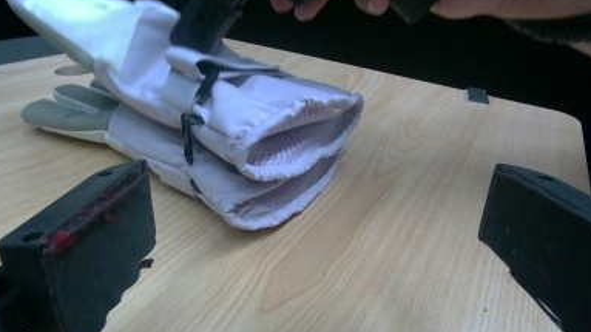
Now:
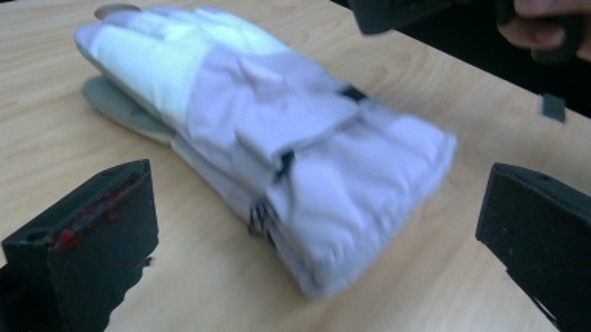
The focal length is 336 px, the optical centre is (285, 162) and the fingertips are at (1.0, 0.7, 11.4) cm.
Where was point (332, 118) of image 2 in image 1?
[253, 65]
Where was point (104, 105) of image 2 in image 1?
[40, 118]
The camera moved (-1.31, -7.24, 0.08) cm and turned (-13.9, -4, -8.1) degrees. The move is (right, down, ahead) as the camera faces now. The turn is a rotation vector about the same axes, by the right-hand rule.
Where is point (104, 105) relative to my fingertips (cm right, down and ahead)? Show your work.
Match in image 1: (40, 118)
Lens distortion: small
Corrected for the turn = (40, 118) rotated by (13.9, 4, 8.1) degrees = (72, 1)
Shift in y = 1 − 105 = -104 px
Pixels from centre = 1 − 162 = -161 px
Depth = (focal length × move down − pixels from centre × move ahead) / shift = (336 × (-7.24) − (-161) × 0.08) / (-104) = (-2432.64 − (-12.88)) / (-104) = -2419.76 / (-104) = 23.3 cm
Right of the camera ≈ -12.7 cm
Down from the camera ≈ -4.0 cm
From the fingertips = (right, down, depth) − fingertips = (-12.7, -4.0, 23.3) − (1.0, 0.7, 11.4) = (-13.7, -4.7, 11.9) cm
Would closing now pinch that exact spot? no
